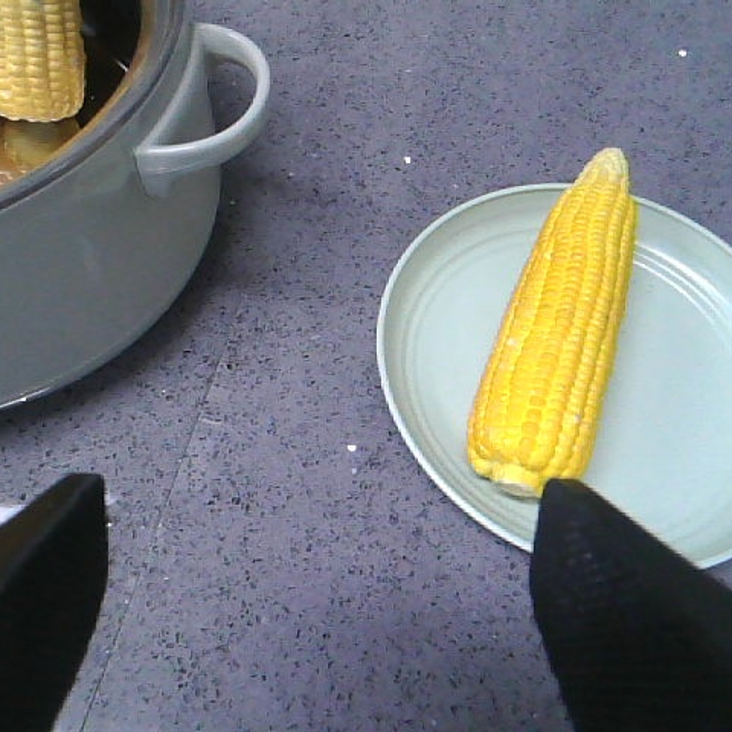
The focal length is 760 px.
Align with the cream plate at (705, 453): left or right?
right

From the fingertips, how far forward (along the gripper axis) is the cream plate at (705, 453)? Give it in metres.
0.198

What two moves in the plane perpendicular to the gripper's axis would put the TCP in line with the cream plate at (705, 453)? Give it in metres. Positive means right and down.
(0.170, 0.099)

